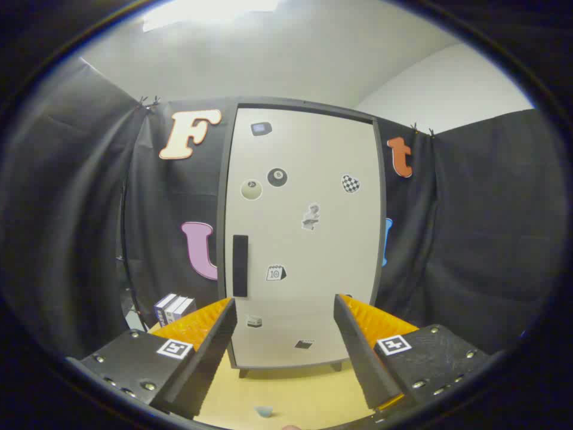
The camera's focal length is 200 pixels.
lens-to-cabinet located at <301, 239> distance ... 32.0 centimeters
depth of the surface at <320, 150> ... 33.1 centimeters
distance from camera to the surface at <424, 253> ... 90.0 centimeters
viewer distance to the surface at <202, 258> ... 73.7 centimeters
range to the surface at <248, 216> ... 31.2 centimeters
